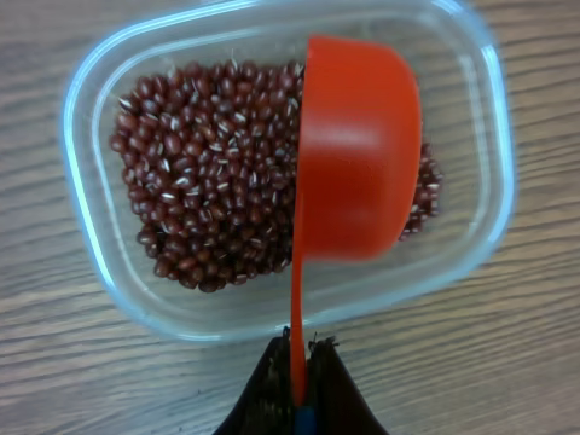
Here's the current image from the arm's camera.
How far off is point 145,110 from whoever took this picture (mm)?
Its depth is about 153 mm.

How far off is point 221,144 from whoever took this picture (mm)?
Its depth is about 163 mm.

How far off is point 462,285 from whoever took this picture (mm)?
Its depth is about 230 mm.

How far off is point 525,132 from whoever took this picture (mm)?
Its depth is about 224 mm.

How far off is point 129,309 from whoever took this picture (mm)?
Its depth is about 209 mm.

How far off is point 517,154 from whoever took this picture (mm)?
Its depth is about 225 mm.

